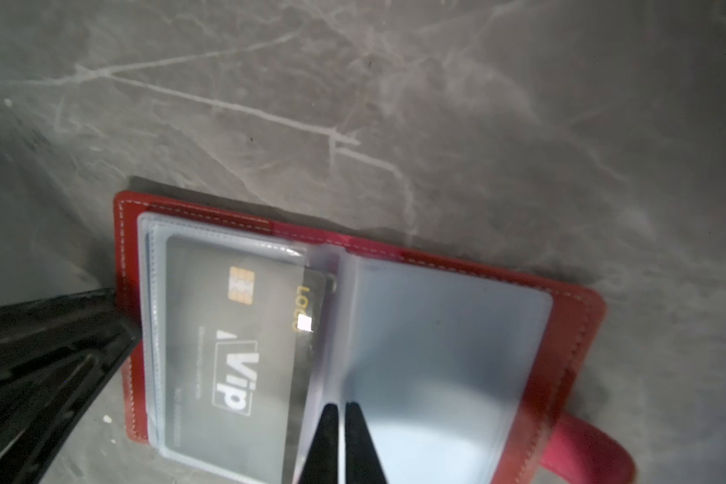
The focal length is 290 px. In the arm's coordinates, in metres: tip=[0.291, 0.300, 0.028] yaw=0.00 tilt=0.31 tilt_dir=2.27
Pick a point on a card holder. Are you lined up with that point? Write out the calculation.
Card holder: at (575, 341)
Going straight down, the gripper lands at: (339, 400)
Offset right in the picture ≈ 0.072 m
Offset up in the picture ≈ 0.027 m
Picture right, in the arm's axes = (cos(yaw), sin(yaw)) = (cos(0.00), sin(0.00)) = (1.000, 0.000)
Picture up, in the arm's axes = (-sin(yaw), cos(yaw)) = (0.000, 1.000)
Move = offset right × picture right + offset up × picture up = 0.072 × (1.000, 0.000) + 0.027 × (0.000, 1.000) = (0.072, 0.027) m
New position = tip + move = (0.291, 0.300) + (0.072, 0.027) = (0.363, 0.327) m
Length of the move = √(0.072² + 0.027²) = 0.077 m
Lined up (within 0.02 m)? 0.077 ≥ 0.02, so no
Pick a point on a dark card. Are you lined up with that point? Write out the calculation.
Dark card: at (236, 356)
Going straight down, the gripper lands at: (339, 400)
Offset right in the picture ≈ -0.038 m
Offset up in the picture ≈ 0.013 m
Picture right, in the arm's axes = (cos(yaw), sin(yaw)) = (cos(0.00), sin(0.00)) = (1.000, 0.000)
Picture up, in the arm's axes = (-sin(yaw), cos(yaw)) = (0.000, 1.000)
Move = offset right × picture right + offset up × picture up = -0.038 × (1.000, 0.000) + 0.013 × (0.000, 1.000) = (-0.038, 0.013) m
New position = tip + move = (0.291, 0.300) + (-0.038, 0.013) = (0.253, 0.313) m
Length of the move = √((-0.038)² + 0.013²) = 0.040 m
Lined up (within 0.02 m)? 0.040 ≥ 0.02, so no
